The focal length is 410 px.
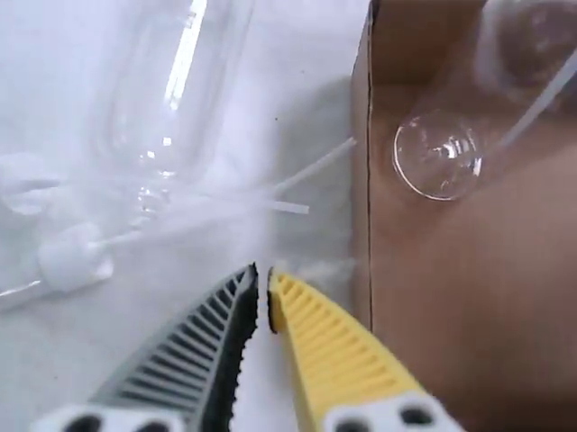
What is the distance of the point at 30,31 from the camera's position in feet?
0.564

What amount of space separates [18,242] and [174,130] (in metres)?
0.076

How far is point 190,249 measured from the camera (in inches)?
6.46

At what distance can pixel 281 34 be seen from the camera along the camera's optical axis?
173 mm

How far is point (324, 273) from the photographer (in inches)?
6.44

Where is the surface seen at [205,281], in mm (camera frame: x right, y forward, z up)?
(-30, 163, -28)

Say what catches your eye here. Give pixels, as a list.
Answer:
- clear bottle (172, 90)

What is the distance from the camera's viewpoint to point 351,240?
165 mm

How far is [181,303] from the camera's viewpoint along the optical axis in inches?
6.40

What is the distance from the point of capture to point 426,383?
0.499ft

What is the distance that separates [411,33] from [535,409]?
14.4 cm

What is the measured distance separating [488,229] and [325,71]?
0.297 feet

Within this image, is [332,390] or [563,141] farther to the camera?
[563,141]

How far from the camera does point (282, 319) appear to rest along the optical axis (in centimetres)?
11.3

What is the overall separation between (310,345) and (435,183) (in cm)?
8.9

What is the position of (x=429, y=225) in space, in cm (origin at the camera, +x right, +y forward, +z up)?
(5.6, 15.5, -0.5)

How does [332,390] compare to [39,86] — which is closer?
[332,390]
